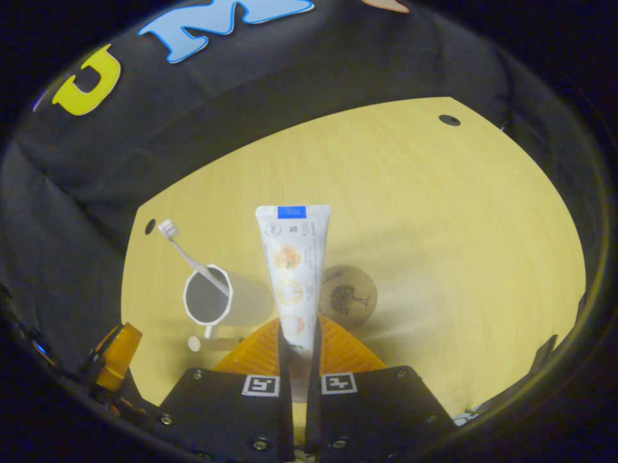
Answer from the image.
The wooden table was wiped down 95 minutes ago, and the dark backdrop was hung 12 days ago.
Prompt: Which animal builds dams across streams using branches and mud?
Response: Beavers build dams across streams using branches and mud.

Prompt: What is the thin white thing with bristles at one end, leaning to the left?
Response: A toothbrush

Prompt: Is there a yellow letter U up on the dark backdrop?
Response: Yes, a yellow U is on the dark backdrop at the upper left.

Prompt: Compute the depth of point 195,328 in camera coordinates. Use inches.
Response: 11.9

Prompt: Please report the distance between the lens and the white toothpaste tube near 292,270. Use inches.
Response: 4.0

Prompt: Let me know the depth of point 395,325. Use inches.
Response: 8.8

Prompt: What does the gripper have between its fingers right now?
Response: The gripper is holding a white tube with a blue patch at its flat end.

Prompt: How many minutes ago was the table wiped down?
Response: The table was wiped down 95 minutes ago.

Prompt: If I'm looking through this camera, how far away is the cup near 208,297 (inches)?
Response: 9.5

